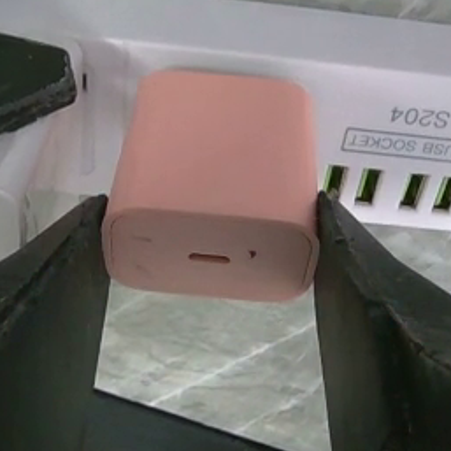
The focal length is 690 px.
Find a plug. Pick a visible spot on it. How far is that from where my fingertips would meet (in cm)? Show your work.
Where the fingertips would meet: pixel (209, 213), depth: about 14.9 cm
Plug: pixel (214, 185), depth: about 13.3 cm
Ahead = object depth - fingertip depth = 13.3 - 14.9 = -1.6 cm
Right of the fingertips: about 0.2 cm
Down from the fingertips: about -0.7 cm
Straight-line distance = sqrt(ahead^2 + right^2 + down^2) = sqrt((-1.6)^2 + 0.2^2 + (-0.7)^2) = 1.8 cm
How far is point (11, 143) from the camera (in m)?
0.127
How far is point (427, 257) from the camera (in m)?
0.242
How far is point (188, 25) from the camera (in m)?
0.173
